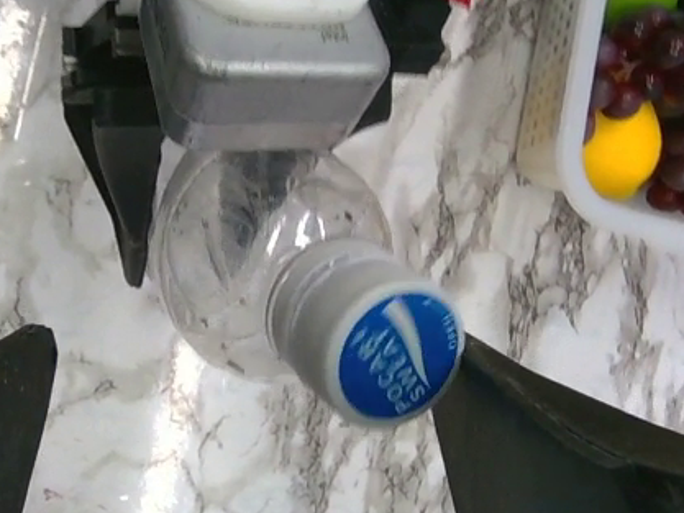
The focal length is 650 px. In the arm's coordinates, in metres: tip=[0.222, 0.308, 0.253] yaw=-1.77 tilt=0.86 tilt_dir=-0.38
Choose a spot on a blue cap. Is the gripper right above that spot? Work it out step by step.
Blue cap: at (392, 354)
Spot straight below the gripper: (235, 339)
Gap right in the image ≈ 0.021 m
Gap up in the image ≈ 0.002 m
Image right, in the arm's axes = (cos(yaw), sin(yaw)) = (cos(-1.77), sin(-1.77)) = (-0.198, -0.980)
Image up, in the arm's axes = (-sin(yaw), cos(yaw)) = (0.980, -0.198)
Move = gap right · image right + gap up · image up = 0.021 · (-0.198, -0.980) + 0.002 · (0.980, -0.198) = (-0.002, -0.021) m
New position = tip + move = (0.222, 0.308) + (-0.002, -0.021) = (0.220, 0.287) m
Distance to move = √((-0.002)² + (-0.021)²) = 0.021 m
Lined up (within 0.02 m)? 0.021 ≥ 0.02, so no
